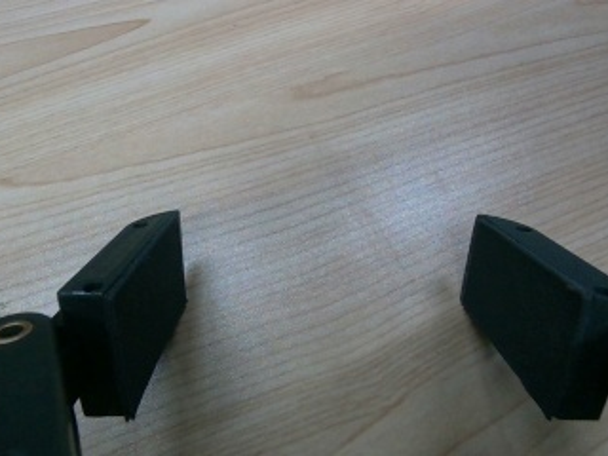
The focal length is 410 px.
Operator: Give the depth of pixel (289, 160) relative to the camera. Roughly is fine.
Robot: 125 millimeters.
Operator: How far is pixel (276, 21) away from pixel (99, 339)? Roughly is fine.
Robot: approx 130 millimeters
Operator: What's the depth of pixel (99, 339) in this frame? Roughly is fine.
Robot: Around 62 millimeters.
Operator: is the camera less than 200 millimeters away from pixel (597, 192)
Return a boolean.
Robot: true
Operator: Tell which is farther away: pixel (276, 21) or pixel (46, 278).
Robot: It's pixel (276, 21).
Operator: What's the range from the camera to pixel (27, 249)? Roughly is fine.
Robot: 109 millimeters from the camera.
